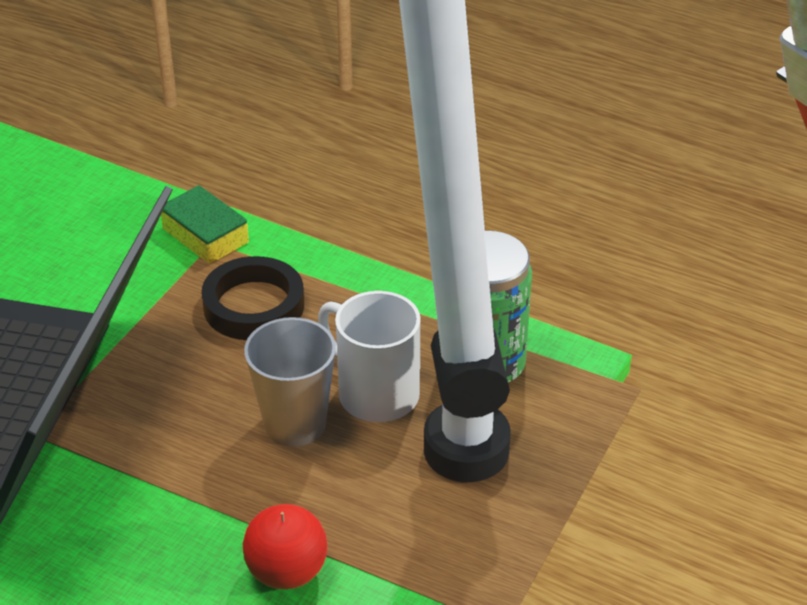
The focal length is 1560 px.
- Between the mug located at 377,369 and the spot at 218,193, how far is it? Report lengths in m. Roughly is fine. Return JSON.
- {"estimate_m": 1.7}
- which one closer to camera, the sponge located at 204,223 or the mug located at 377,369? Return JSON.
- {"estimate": "mug"}
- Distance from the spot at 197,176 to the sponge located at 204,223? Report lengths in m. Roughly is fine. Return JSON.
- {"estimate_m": 1.5}
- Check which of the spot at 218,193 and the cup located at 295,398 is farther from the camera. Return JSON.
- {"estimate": "spot at 218,193"}
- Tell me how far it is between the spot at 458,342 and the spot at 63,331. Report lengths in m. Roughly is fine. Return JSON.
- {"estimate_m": 0.5}
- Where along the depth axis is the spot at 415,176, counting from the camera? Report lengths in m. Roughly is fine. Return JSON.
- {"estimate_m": 3.2}
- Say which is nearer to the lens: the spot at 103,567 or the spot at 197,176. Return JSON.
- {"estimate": "spot at 103,567"}
